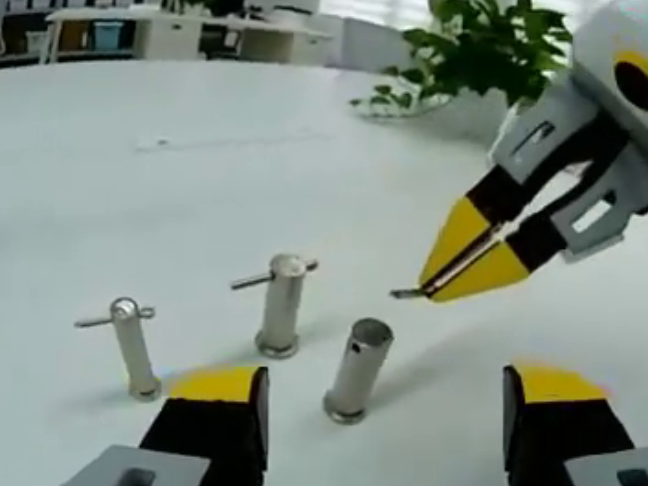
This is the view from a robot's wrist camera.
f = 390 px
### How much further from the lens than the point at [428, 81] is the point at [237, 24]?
My estimate is 205.6 centimetres.

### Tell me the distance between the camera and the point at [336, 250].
Looks like 34.2 centimetres.

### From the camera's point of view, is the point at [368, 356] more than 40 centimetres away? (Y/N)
N

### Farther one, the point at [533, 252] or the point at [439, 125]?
It's the point at [439, 125].

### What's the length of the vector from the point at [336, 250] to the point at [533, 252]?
About 20.2 centimetres.

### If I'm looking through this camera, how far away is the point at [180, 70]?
Roughly 83.9 centimetres.

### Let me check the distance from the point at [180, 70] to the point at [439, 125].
approx 64.4 centimetres

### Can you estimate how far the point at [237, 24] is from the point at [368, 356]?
Looks like 330.0 centimetres.

